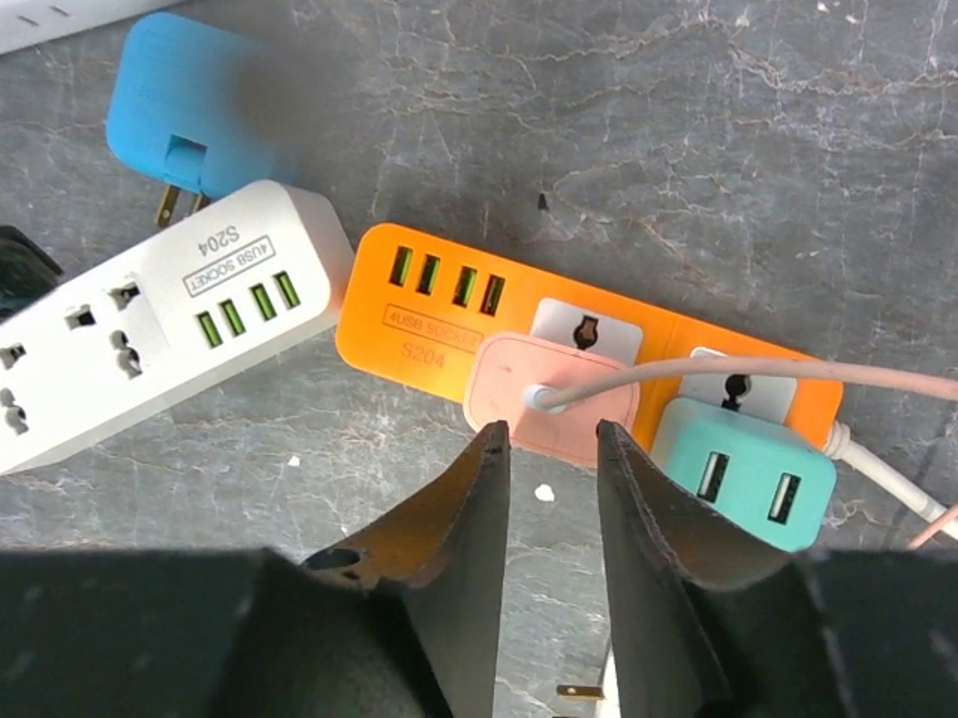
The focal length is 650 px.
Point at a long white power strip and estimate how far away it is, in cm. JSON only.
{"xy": [225, 290], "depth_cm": 21.4}
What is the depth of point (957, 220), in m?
0.216
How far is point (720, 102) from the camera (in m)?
0.221
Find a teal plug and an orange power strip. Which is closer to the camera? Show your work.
Teal plug: at (728, 455), depth ≈ 15.6 cm
Orange power strip: at (437, 292), depth ≈ 20.6 cm
Depths: 15.6 < 20.6
Closer to the camera: teal plug
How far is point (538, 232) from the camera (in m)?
0.232
